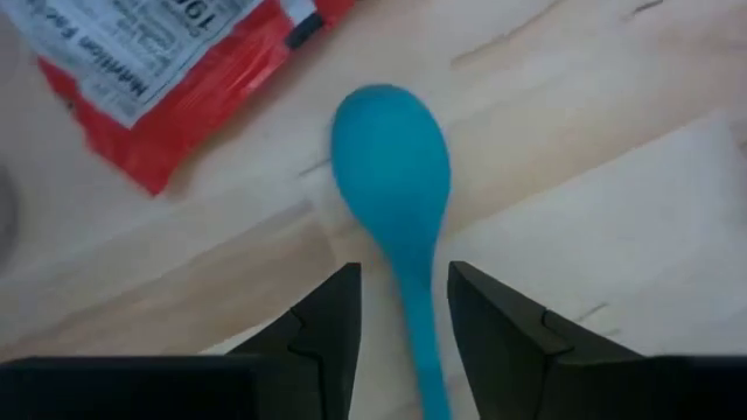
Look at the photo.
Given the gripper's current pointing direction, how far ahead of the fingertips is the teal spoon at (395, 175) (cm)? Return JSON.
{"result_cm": 1.3}
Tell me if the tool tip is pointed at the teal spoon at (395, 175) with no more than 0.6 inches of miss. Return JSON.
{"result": false}
